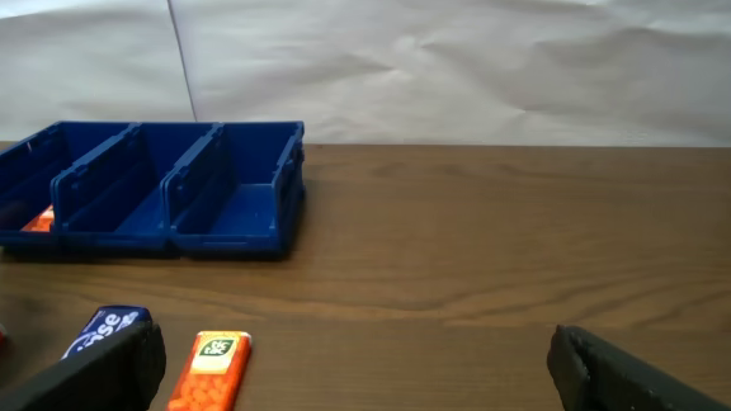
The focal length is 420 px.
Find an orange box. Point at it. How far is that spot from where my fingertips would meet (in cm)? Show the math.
Where the fingertips would meet: at (362, 327), depth ≈ 9.9 cm
Orange box: at (203, 397), depth ≈ 24.9 cm
Forward = object depth − fingertip depth = 24.9 − 9.9 = 15.0 cm
Right of the fingertips ≈ -9.5 cm
Down from the fingertips ≈ 8.9 cm
Total distance = √(forward² + right² + down²) = √(15.0² + (-9.5)² + 8.9²) = 19.9 cm
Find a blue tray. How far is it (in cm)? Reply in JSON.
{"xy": [125, 202], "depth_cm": 44.2}
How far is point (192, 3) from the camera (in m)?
0.519
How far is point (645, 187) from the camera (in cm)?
49.5
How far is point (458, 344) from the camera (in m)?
0.299
